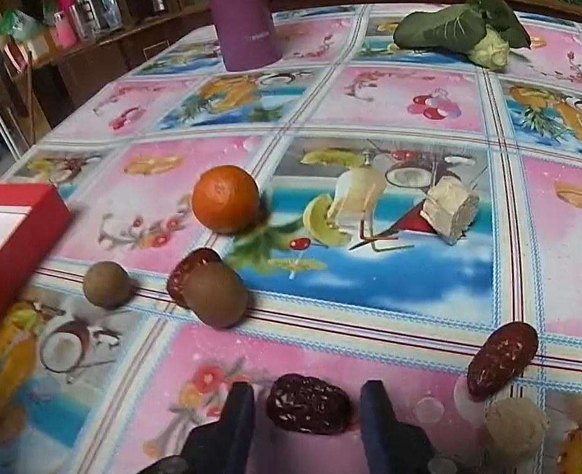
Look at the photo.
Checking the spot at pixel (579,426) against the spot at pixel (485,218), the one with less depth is the spot at pixel (579,426).
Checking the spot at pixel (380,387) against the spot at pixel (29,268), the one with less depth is the spot at pixel (380,387).
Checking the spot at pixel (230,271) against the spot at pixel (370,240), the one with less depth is the spot at pixel (230,271).
